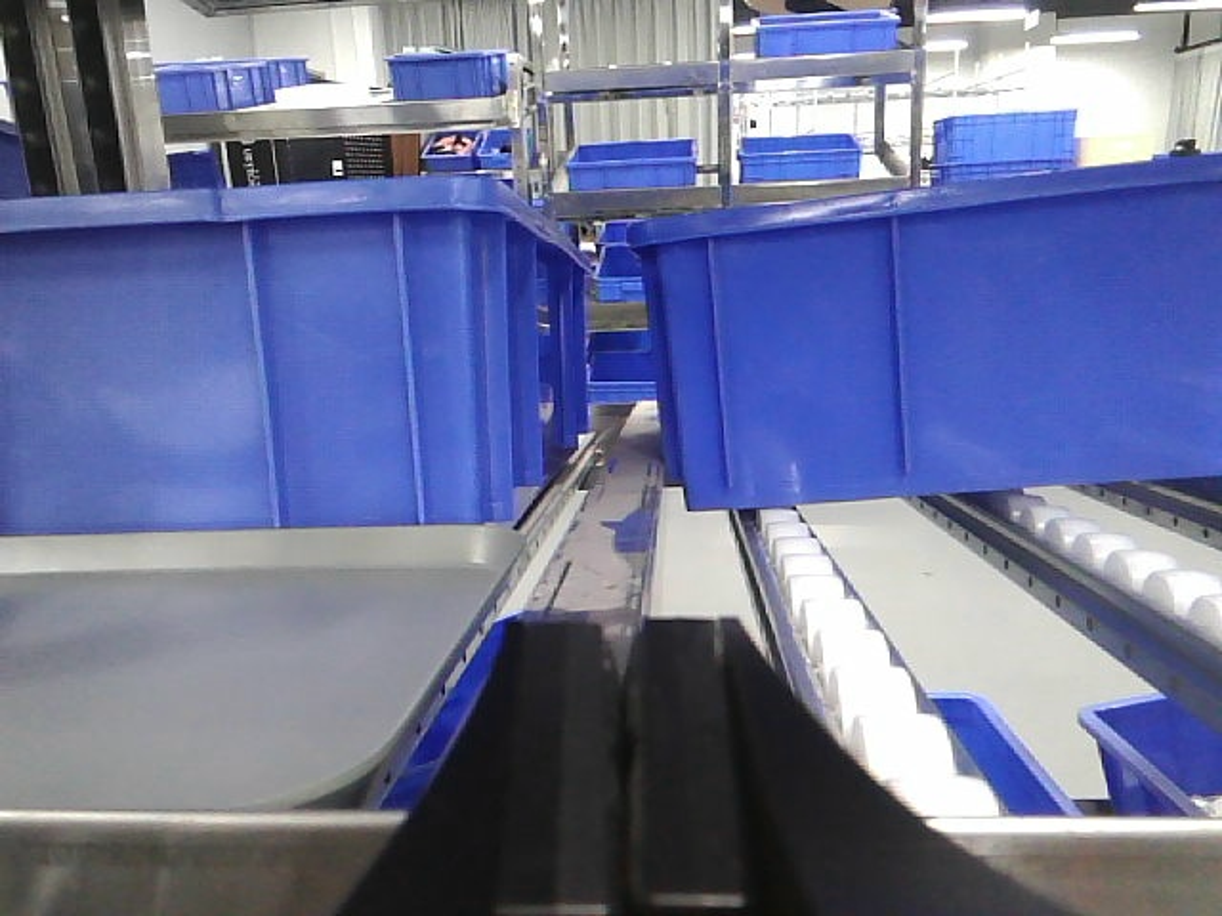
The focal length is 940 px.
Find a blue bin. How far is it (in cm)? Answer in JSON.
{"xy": [875, 344], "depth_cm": 52.4}
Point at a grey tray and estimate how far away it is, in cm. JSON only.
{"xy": [193, 668], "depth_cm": 31.5}
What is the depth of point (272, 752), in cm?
25.3
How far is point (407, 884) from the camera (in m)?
0.069
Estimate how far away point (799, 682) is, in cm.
35.1
